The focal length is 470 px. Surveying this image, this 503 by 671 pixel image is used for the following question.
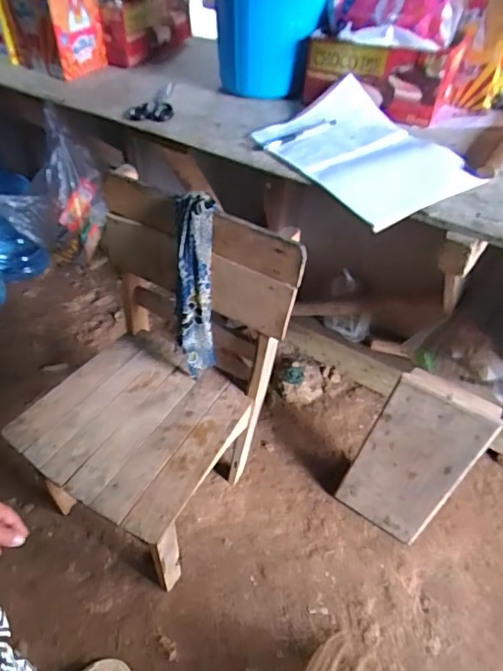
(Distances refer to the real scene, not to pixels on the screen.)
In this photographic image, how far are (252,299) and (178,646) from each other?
811 millimetres

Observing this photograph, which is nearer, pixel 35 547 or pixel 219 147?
pixel 219 147

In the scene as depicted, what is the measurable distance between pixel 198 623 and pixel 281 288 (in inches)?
31.91

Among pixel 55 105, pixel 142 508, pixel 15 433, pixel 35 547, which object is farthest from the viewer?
pixel 35 547

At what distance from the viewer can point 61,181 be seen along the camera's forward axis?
1119mm

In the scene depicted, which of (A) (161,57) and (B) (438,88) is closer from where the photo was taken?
(B) (438,88)

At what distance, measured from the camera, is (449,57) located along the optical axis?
834 mm

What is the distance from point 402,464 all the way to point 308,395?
0.467m

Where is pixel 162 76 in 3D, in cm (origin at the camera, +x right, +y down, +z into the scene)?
(-20.5, -55.6, 108.3)

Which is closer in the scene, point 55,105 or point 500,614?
point 55,105

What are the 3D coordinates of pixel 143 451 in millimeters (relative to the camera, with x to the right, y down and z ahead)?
(-215, 235, 879)

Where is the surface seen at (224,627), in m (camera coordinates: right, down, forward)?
(-0.062, 0.693, 1.020)

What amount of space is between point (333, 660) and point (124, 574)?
1.704 ft

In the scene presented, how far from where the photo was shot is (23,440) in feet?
2.861

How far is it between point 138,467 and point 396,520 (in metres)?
0.707

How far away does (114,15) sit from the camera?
3.628 ft

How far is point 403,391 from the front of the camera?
43.55 inches

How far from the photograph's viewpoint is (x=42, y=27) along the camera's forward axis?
3.530 feet

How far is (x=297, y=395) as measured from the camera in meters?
1.548

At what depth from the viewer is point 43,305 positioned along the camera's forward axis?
6.173 ft

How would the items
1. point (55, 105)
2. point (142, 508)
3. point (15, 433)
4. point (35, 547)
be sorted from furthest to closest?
point (35, 547) → point (55, 105) → point (15, 433) → point (142, 508)

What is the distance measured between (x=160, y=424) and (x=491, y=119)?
2.585ft

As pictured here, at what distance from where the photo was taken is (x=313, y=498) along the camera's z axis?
4.231 ft
